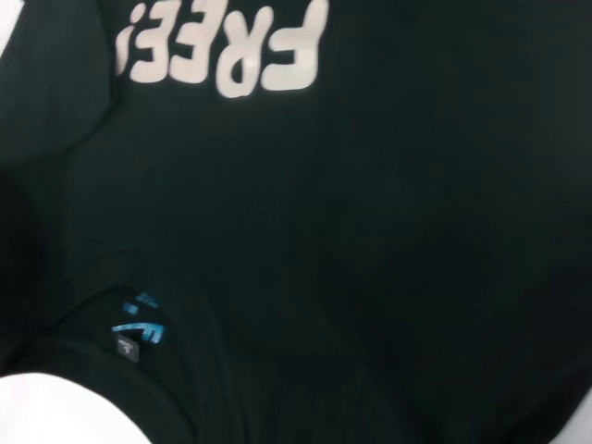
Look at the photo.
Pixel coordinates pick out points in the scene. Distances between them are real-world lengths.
> What distance is there between the point at column 264, row 351 and the point at column 533, row 406?
The distance from the point at column 264, row 351 to the point at column 533, row 406 is 12.2 centimeters.
> How much is the distance from the point at column 420, row 307 to the point at column 117, row 194?
The distance from the point at column 420, row 307 to the point at column 117, row 194 is 21.6 centimeters.
> closest to cam between the point at column 117, row 194 and the point at column 264, row 351?
The point at column 117, row 194 and the point at column 264, row 351 differ in depth, and the closer of them is the point at column 264, row 351.
> Depth to the point at column 420, row 307, please.
The point at column 420, row 307 lies at roughly 22.7 centimeters from the camera.
> For this image, determine the depth of the point at column 285, row 184.
The point at column 285, row 184 sits 27.7 centimeters from the camera.
